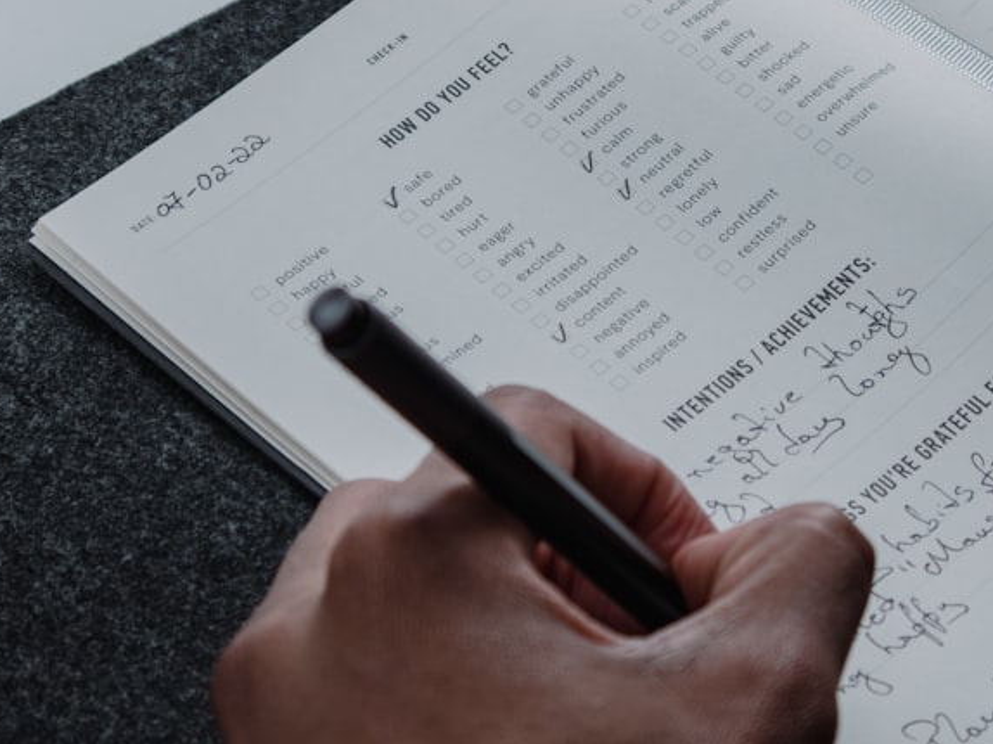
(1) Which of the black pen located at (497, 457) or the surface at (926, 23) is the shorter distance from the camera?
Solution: black pen located at (497, 457)
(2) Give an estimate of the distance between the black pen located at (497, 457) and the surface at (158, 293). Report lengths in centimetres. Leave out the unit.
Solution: 15.7
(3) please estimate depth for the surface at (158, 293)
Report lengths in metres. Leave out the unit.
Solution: 0.655
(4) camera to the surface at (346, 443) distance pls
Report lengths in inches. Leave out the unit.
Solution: 24.7
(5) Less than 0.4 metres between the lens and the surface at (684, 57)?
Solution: no
